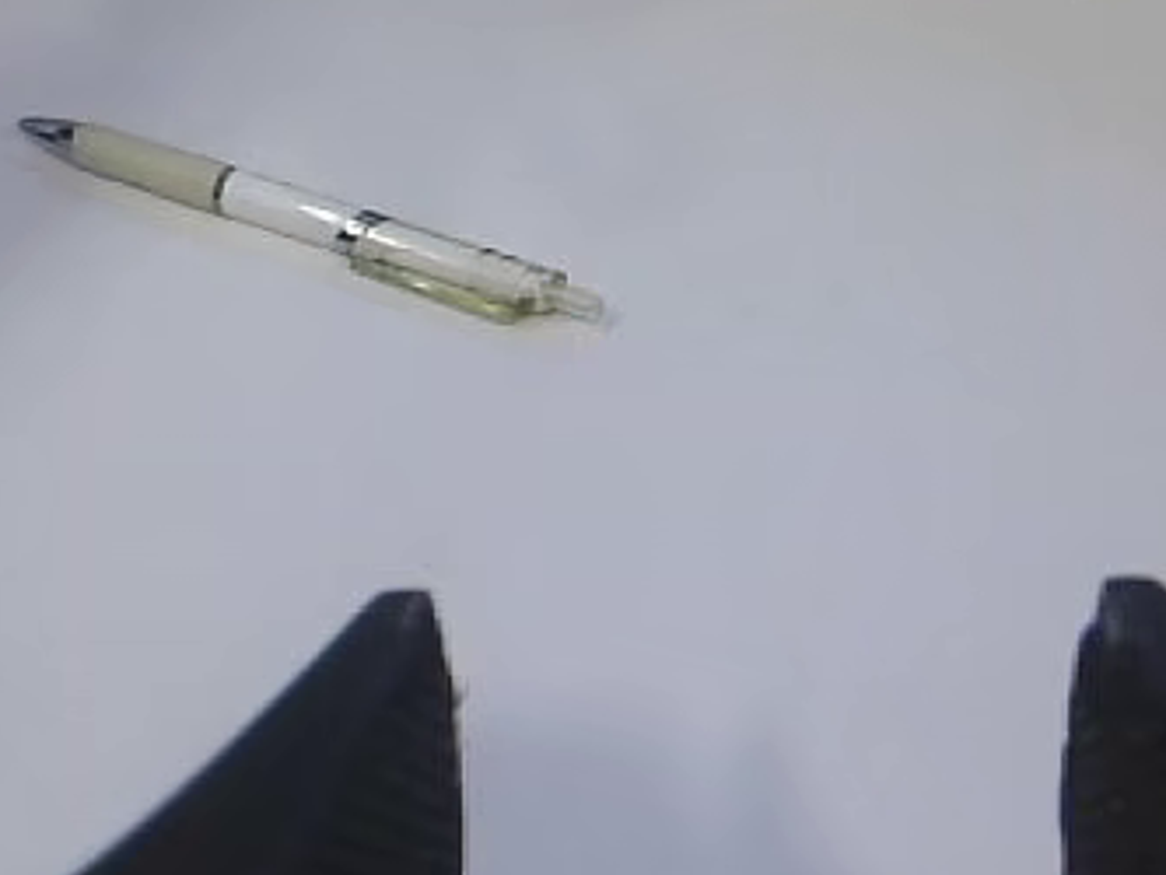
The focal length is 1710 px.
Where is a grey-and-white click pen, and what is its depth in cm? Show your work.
Location: (491, 285)
Edges: (22, 132), (602, 320)
Apparent size = sqrt((602 - 22)^2 + (320 - 132)^2) = 610 px
Actual size ≈ 14.9 cm
Depth = focal length * actual size / apparent size = 1710 * 14.9 / 610 = 41.8 cm
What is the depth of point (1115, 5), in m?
0.48
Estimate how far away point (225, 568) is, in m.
0.36
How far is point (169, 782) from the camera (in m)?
0.33
